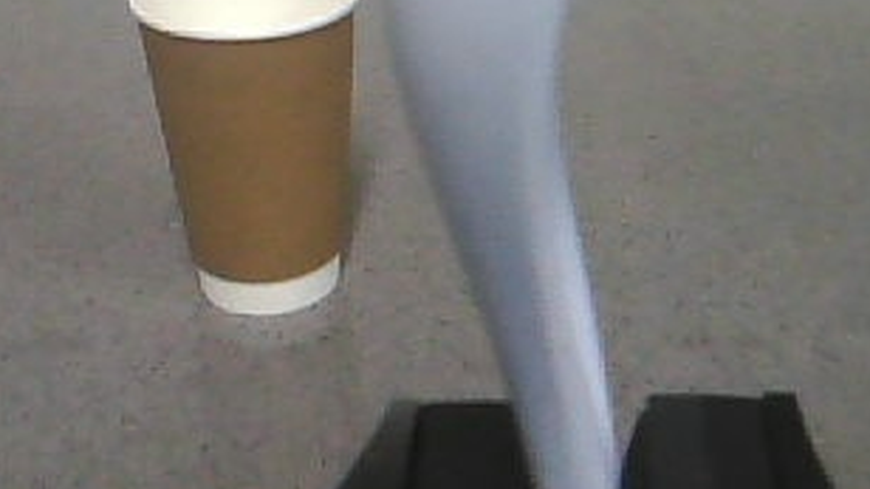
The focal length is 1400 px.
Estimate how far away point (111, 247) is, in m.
0.609
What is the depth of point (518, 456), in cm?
11.0
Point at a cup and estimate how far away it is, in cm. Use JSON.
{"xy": [247, 187], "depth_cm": 53.4}
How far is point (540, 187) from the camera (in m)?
0.089
